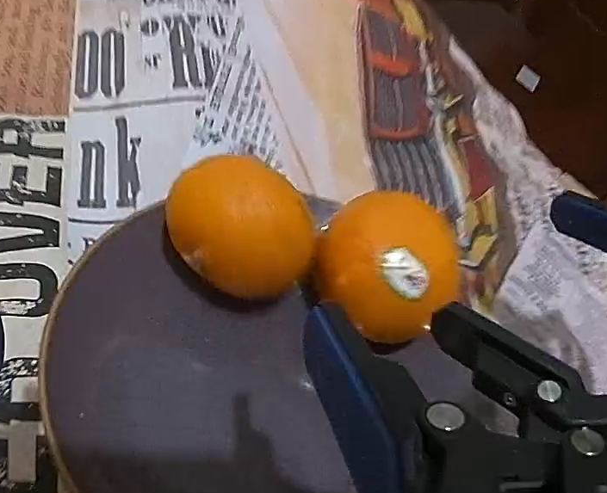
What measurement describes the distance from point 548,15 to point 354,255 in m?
2.100

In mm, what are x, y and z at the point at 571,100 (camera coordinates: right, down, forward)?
(1018, -476, 1722)

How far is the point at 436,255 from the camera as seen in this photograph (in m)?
0.222

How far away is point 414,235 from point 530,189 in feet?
0.551

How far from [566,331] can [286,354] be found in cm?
17.4

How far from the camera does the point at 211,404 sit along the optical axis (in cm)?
20.1

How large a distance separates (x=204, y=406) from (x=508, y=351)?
0.380 ft

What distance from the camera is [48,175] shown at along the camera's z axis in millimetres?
239

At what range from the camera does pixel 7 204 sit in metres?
0.220

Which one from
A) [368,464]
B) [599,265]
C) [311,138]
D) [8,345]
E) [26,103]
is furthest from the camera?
[599,265]

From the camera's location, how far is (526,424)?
12.4cm

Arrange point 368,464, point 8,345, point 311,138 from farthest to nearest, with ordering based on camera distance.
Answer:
1. point 311,138
2. point 8,345
3. point 368,464

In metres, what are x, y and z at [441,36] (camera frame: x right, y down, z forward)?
(0.126, -0.171, 0.419)

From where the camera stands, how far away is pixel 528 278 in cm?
29.6

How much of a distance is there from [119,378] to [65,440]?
34 millimetres

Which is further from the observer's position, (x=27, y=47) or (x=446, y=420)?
(x=27, y=47)

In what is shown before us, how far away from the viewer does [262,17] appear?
1.091 ft

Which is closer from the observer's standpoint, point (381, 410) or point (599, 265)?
point (381, 410)

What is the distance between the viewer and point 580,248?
1.068ft

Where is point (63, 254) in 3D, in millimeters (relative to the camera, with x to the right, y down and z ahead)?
(-106, 5, 219)

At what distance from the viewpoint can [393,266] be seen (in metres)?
0.210

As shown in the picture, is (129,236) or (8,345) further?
(129,236)

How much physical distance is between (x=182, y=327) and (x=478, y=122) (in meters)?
0.271
